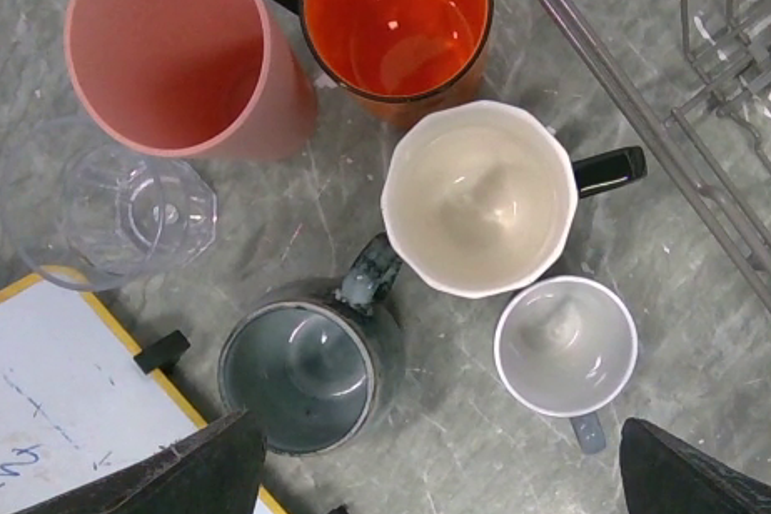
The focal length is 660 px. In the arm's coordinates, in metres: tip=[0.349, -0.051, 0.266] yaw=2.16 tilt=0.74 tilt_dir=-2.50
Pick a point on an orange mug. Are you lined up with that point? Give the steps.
Orange mug: pixel (398, 15)
Going straight down, the gripper lands at: (475, 321)
Error right in the picture ≈ -0.044 m
Error up in the picture ≈ 0.177 m
Picture right, in the arm's axes = (cos(yaw), sin(yaw)) = (cos(2.16), sin(2.16)) = (-0.556, 0.831)
Picture up, in the arm's axes = (-sin(yaw), cos(yaw)) = (-0.831, -0.556)
Move = error right * picture right + error up * picture up = -0.044 * (-0.556, 0.831) + 0.177 * (-0.831, -0.556) = (-0.123, -0.135) m
Goal = tip + move = (0.349, -0.051) + (-0.123, -0.135) = (0.226, -0.186) m
Distance to move = sqrt((-0.123)^2 + (-0.135)^2) = 0.183 m
Lined up (within 0.02 m)? 0.183 >= 0.02, so no
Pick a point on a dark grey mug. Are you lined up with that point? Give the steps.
Dark grey mug: pixel (311, 362)
Going straight down, the gripper lands at: (475, 321)
Error right in the picture ≈ -0.101 m
Error up in the picture ≈ -0.025 m
Picture right, in the arm's axes = (cos(yaw), sin(yaw)) = (cos(2.16), sin(2.16)) = (-0.556, 0.831)
Picture up, in the arm's axes = (-sin(yaw), cos(yaw)) = (-0.831, -0.556)
Move = error right * picture right + error up * picture up = -0.101 * (-0.556, 0.831) + (-0.025) * (-0.831, -0.556) = (0.077, -0.070) m
Goal = tip + move = (0.349, -0.051) + (0.077, -0.070) = (0.426, -0.121) m
Distance to move = sqrt(0.077^2 + (-0.070)^2) = 0.104 m
Lined up (within 0.02 m)? 0.104 >= 0.02, so no
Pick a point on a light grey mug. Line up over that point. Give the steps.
Light grey mug: pixel (568, 342)
Going straight down, the gripper lands at: (475, 321)
Error right in the picture ≈ 0.056 m
Error up in the picture ≈ -0.011 m
Picture right, in the arm's axes = (cos(yaw), sin(yaw)) = (cos(2.16), sin(2.16)) = (-0.556, 0.831)
Picture up, in the arm's axes = (-sin(yaw), cos(yaw)) = (-0.831, -0.556)
Move = error right * picture right + error up * picture up = 0.056 * (-0.556, 0.831) + (-0.011) * (-0.831, -0.556) = (-0.022, 0.053) m
Goal = tip + move = (0.349, -0.051) + (-0.022, 0.053) = (0.327, 0.002) m
Distance to move = sqrt((-0.022)^2 + 0.053^2) = 0.057 m
Lined up already (within 0.02 m)? 0.057 >= 0.02, so no
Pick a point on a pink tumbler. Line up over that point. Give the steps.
Pink tumbler: pixel (186, 70)
Going straight down, the gripper lands at: (475, 321)
Error right in the picture ≈ -0.147 m
Error up in the picture ≈ 0.134 m
Picture right, in the arm's axes = (cos(yaw), sin(yaw)) = (cos(2.16), sin(2.16)) = (-0.556, 0.831)
Picture up, in the arm's axes = (-sin(yaw), cos(yaw)) = (-0.831, -0.556)
Move = error right * picture right + error up * picture up = -0.147 * (-0.556, 0.831) + 0.134 * (-0.831, -0.556) = (-0.030, -0.197) m
Goal = tip + move = (0.349, -0.051) + (-0.030, -0.197) = (0.319, -0.248) m
Distance to move = sqrt((-0.030)^2 + (-0.197)^2) = 0.199 m
Lined up already (within 0.02 m)? 0.199 >= 0.02, so no
